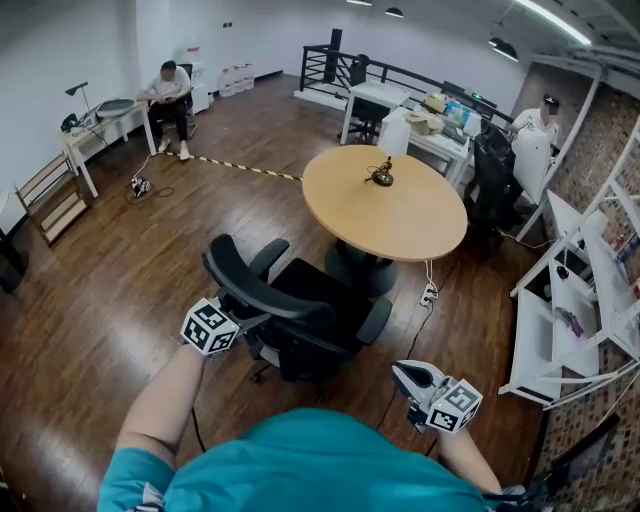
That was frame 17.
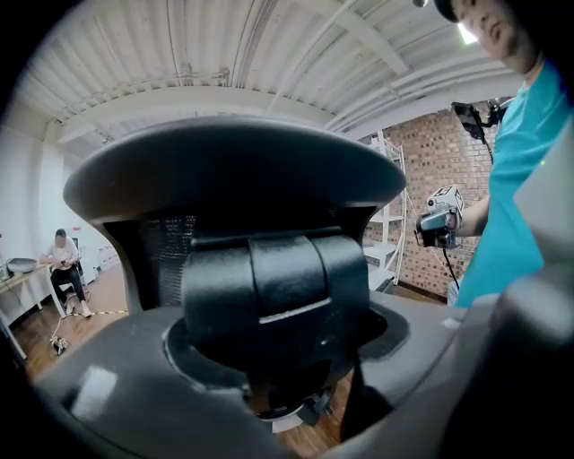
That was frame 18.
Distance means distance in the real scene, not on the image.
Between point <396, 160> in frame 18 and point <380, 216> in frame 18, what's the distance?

I'd say 1.16 m.

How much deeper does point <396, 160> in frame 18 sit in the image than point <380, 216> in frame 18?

Estimated 0.23 m.

